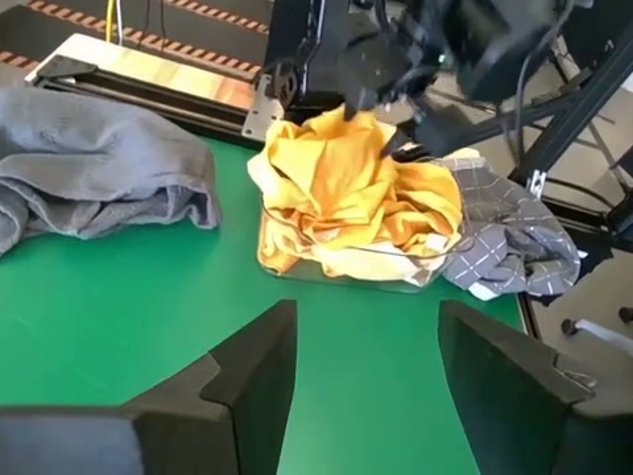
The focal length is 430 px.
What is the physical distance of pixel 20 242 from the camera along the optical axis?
1.535 feet

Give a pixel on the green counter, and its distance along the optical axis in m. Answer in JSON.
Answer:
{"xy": [103, 329], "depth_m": 0.431}

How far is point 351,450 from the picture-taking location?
41.6 cm

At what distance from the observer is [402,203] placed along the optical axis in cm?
48.5

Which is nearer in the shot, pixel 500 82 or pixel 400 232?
pixel 500 82

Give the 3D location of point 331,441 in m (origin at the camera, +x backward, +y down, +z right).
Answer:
(-0.417, 0.201, 0.015)

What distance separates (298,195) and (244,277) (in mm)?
128

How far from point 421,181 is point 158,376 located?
350 mm

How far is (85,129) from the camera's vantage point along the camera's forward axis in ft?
1.62

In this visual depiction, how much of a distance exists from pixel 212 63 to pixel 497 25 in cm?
231.1

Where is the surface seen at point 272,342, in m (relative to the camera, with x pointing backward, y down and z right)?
(-0.079, 0.019, -0.008)

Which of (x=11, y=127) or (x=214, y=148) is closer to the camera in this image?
(x=11, y=127)

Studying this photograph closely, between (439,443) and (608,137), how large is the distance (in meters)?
3.70

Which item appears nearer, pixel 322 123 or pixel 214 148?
pixel 322 123

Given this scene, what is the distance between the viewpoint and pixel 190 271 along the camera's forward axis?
0.50 metres

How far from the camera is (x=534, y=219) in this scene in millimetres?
600

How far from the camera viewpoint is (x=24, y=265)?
453mm

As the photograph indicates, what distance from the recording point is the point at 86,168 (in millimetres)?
486
